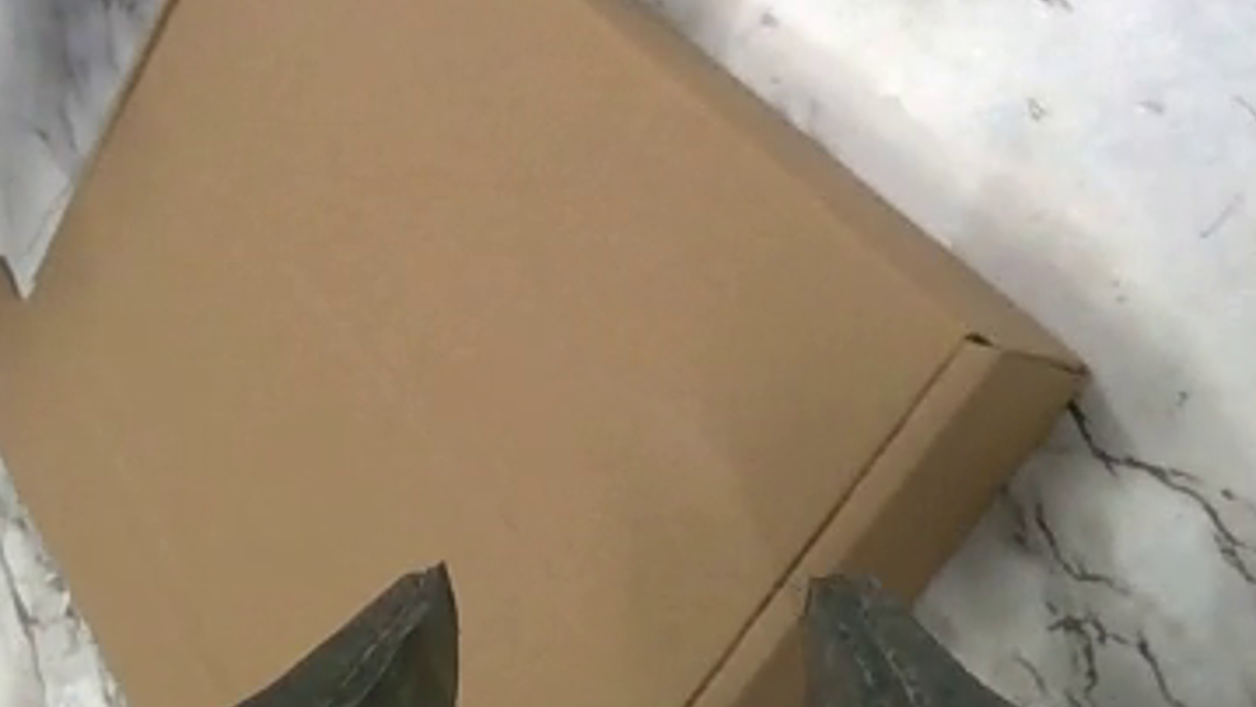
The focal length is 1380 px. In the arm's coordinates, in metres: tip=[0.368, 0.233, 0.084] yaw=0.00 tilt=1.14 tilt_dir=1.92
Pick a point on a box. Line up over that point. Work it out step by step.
Box: pixel (432, 264)
Going straight down, the gripper lands at: (927, 603)
Error right in the image ≈ -0.071 m
Error up in the image ≈ 0.056 m
Image right, in the arm's axes = (cos(yaw), sin(yaw)) = (cos(0.00), sin(0.00)) = (1.000, 0.000)
Image up, in the arm's axes = (-sin(yaw), cos(yaw)) = (0.000, 1.000)
Move = error right × image right + error up × image up = -0.071 × (1.000, 0.000) + 0.056 × (0.000, 1.000) = (-0.071, 0.056) m
Target = tip + move = (0.368, 0.233) + (-0.071, 0.056) = (0.297, 0.289) m
Distance to move = √((-0.071)² + 0.056²) = 0.090 m
Lined up to begin with (within 0.02 m)? 0.090 ≥ 0.02, so no
